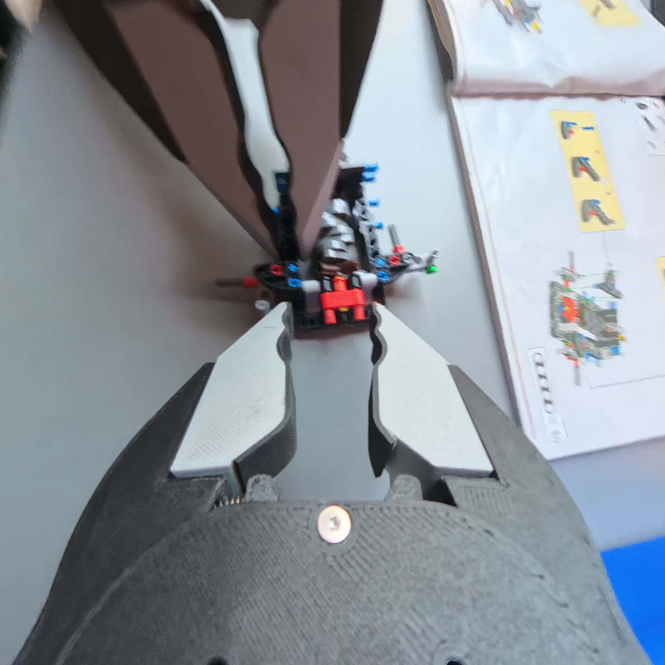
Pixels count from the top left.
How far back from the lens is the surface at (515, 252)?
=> approx. 7.6 inches
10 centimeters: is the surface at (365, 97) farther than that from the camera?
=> yes
